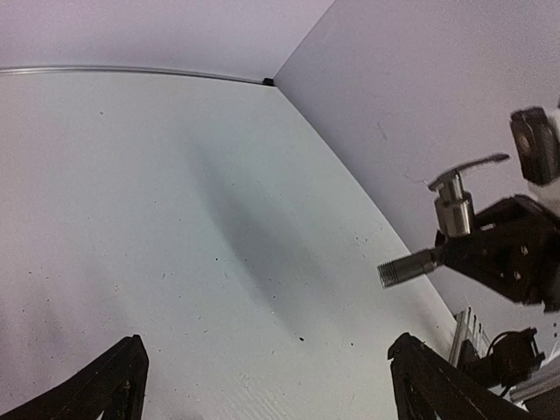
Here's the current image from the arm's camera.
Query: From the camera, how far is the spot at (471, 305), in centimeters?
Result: The depth is 54.5 centimeters.
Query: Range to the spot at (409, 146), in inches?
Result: Roughly 22.8 inches.
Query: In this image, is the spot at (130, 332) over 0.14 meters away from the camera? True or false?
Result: true
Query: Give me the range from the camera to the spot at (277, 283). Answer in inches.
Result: Its depth is about 12.9 inches.
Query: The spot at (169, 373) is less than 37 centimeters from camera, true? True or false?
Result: true
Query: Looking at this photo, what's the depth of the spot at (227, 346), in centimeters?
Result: The depth is 24.9 centimeters.
